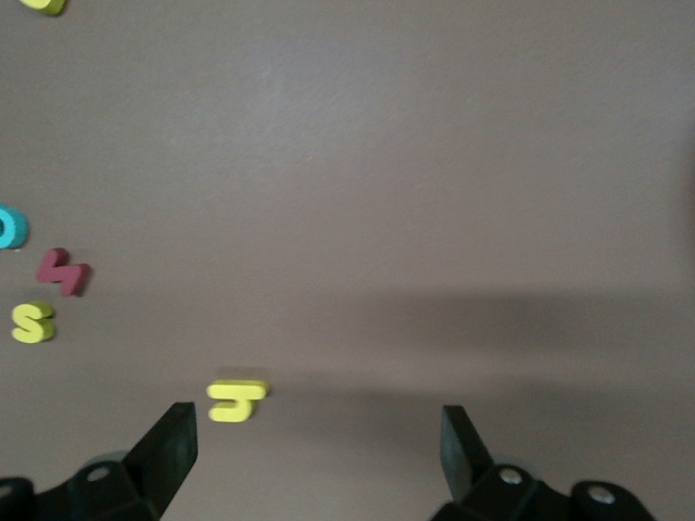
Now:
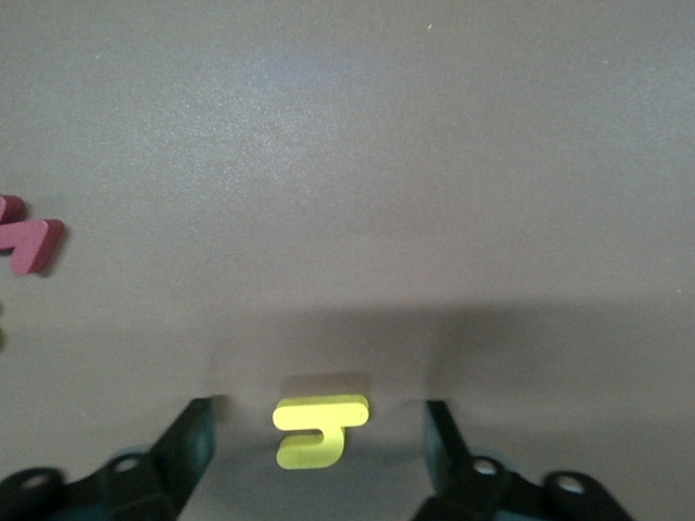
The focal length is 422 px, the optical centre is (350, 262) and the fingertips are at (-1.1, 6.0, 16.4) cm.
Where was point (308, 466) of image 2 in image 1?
[229, 420]
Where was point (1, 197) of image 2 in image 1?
[53, 249]
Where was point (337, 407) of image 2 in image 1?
[246, 386]
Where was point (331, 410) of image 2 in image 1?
[243, 388]
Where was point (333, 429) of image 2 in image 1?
[243, 400]
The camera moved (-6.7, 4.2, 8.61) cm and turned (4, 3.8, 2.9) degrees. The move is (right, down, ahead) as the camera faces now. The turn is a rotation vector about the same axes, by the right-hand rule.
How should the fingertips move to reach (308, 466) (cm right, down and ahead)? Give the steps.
Same point in image 1: (229, 420)
Lens distortion: small
Corrected for the turn = (229, 420) rotated by (-4, -3.8, -2.9) degrees = (203, 465)
Shift in x = 203 - 308 = -105 px
Pixels from centre = 203 - 350 = -147 px
Depth = (focal length * move right - pixels from centre * move ahead) / shift = (422 * (-6.7) - (-147) * 8.61) / (-105) = (-2827.4 - (-1265.67)) / (-105) = -1561.73 / (-105) = 14.9 cm
Right of the camera = (x - centre x) * depth / focal length = (308 - 350) * 14.9 / 422 = -1.5 cm
Down from the camera = (y - centre y) * depth / focal length = (466 - 262) * 14.9 / 422 = 7.2 cm
Offset = (right, down, depth) - fingertips = (-1.5, 7.2, 14.9) - (-1.1, 6.0, 16.4) = (-0.4, 1.2, -1.5) cm
Between the fingers? maybe
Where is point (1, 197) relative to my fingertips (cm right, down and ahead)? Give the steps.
Same point in image 1: (53, 249)
Lens distortion: small
Corrected for the turn = (53, 249) rotated by (-4, -3.8, -2.9) degrees = (9, 295)
Shift in y = 295 - 197 = 98 px
Pixels from centre = 295 - 262 = 33 px
Depth = (focal length * move down - pixels from centre * move ahead) / shift = (422 * 4.2 - 33 * 8.61) / 98 = (1772.4 - 284.13) / 98 = 1488.27 / 98 = 15.2 cm
Right of the camera = (x - centre x) * depth / focal length = (1 - 350) * 15.2 / 422 = -12.6 cm
Down from the camera = (y - centre y) * depth / focal length = (197 - 262) * 15.2 / 422 = -2.3 cm
Offset = (right, down, depth) - fingertips = (-12.6, -2.3, 15.2) - (-1.1, 6.0, 16.4) = (-11.5, -8.3, -1.2) cm
Between the fingers? no
